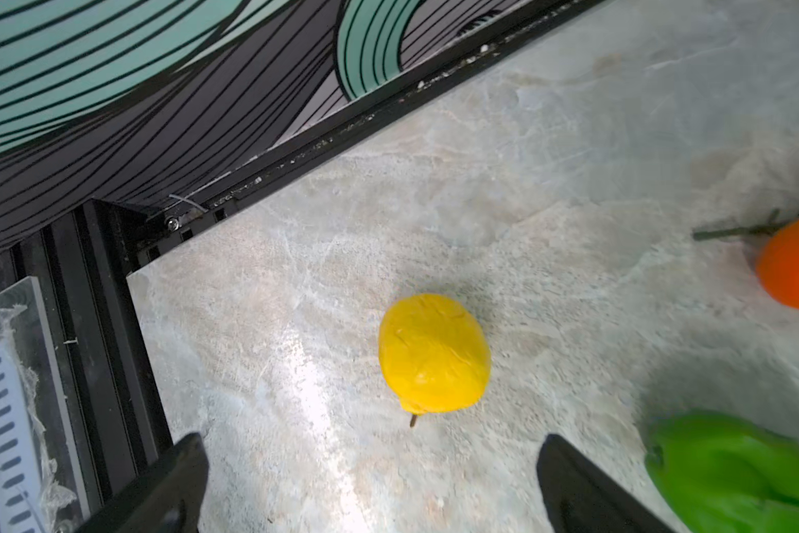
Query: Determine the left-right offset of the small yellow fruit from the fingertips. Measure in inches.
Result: 1.1 inches to the right.
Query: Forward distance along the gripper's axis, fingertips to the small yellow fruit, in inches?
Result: Roughly 1.9 inches.
